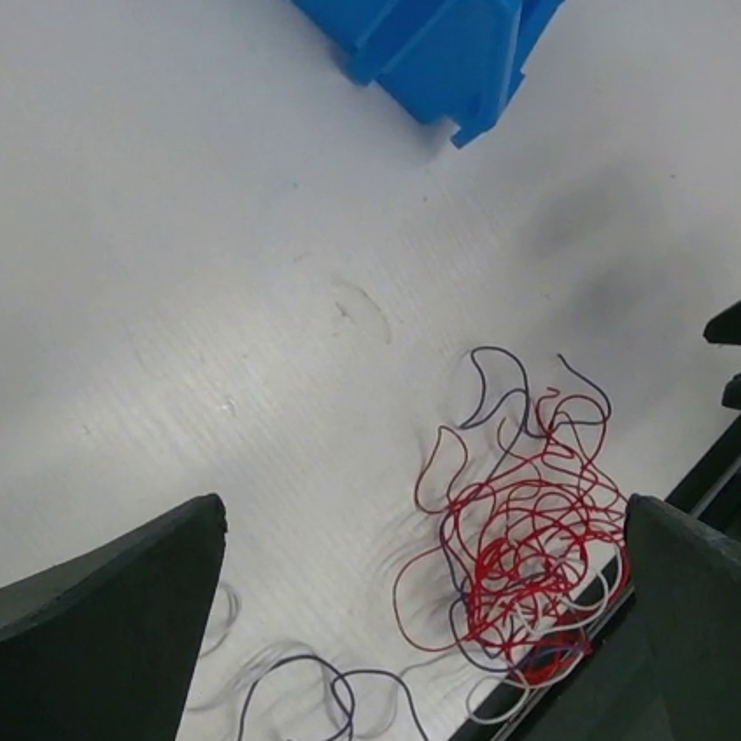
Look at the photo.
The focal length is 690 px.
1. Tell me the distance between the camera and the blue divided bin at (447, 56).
33.0 cm.
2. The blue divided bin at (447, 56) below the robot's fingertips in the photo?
No.
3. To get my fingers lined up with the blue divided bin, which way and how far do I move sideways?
Right: 1.0 cm.
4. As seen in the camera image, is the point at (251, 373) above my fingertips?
Yes.
